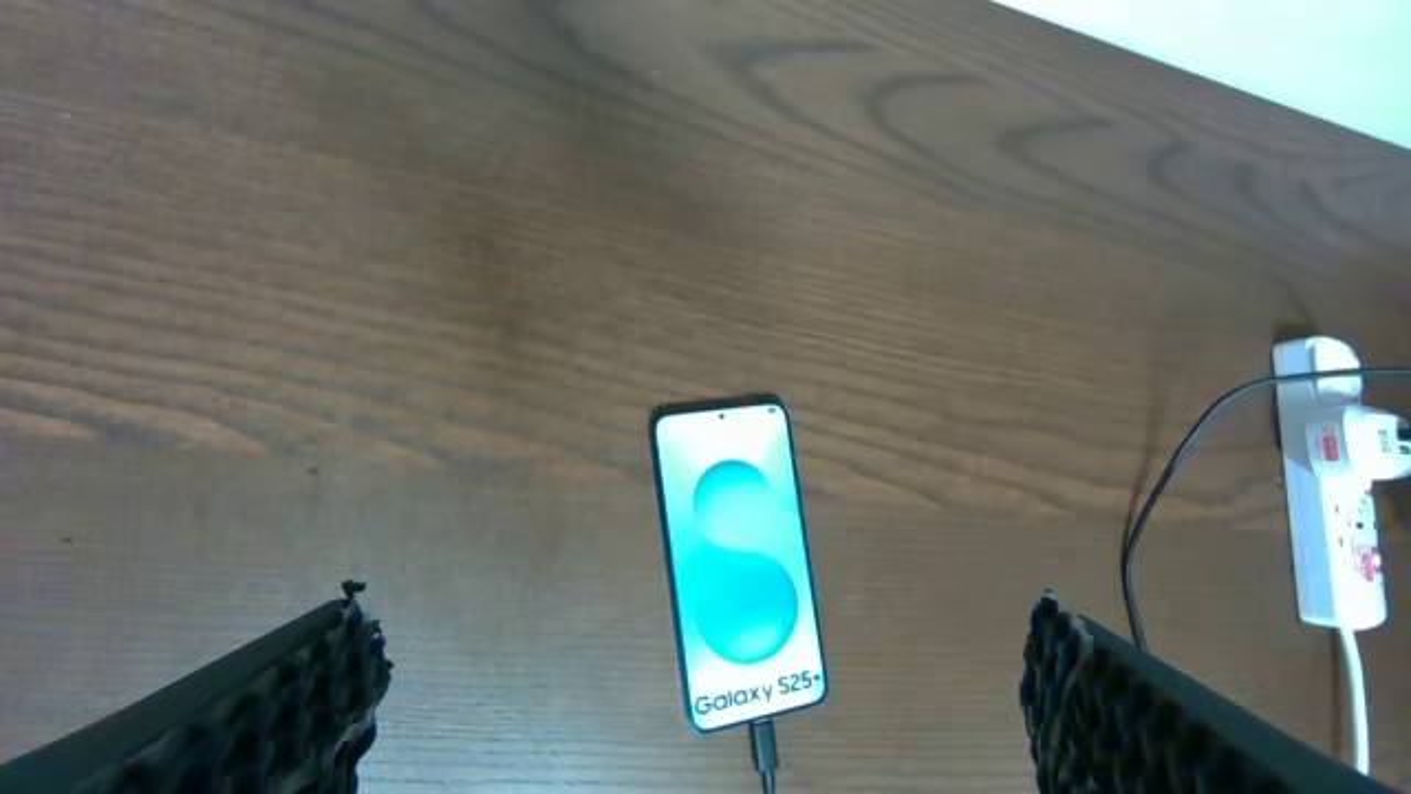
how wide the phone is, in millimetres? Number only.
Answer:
75
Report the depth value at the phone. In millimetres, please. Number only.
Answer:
369
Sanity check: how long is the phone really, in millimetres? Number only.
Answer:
160
